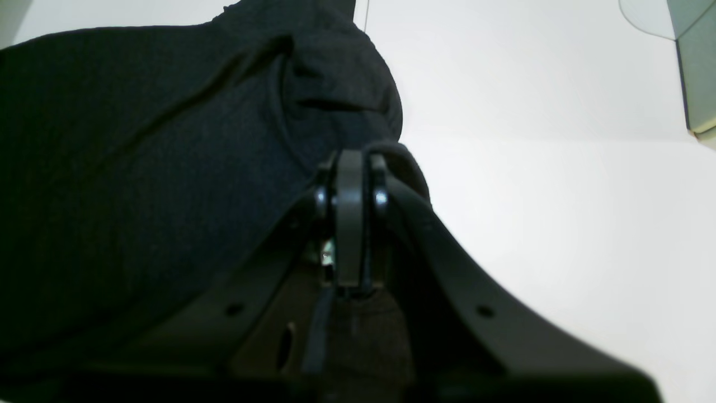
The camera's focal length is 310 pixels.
Compute the depth of the point at (163, 252) in camera coordinates. I need it in mm.
=> About 265 millimetres.
Give me the direct distance from the point at (513, 123) to the point at (24, 272). I need it in mm.
=> About 458 millimetres.
Distance of the point at (513, 123) from the lens (mm)?
=> About 282 millimetres.
Distance between the point at (24, 187) and the point at (102, 77) please
I need it in mm.
=> About 129 millimetres.
